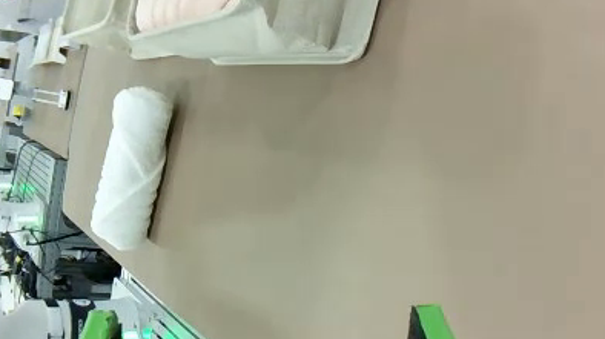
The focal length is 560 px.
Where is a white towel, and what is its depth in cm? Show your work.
Location: (140, 115)
Endpoints: (116, 247), (148, 89)
Size in pixels = sqrt((148 - 116)**2 + (247 - 89)**2) = 161 px
Real size ~ 21.8 cm
Depth = focal length * real size / size in pixels = 560 * 21.8 / 161 = 75.8 cm
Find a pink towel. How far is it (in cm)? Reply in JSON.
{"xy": [181, 0], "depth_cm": 50.7}
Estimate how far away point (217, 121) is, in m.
0.64
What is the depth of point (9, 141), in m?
3.53
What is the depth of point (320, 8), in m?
0.43
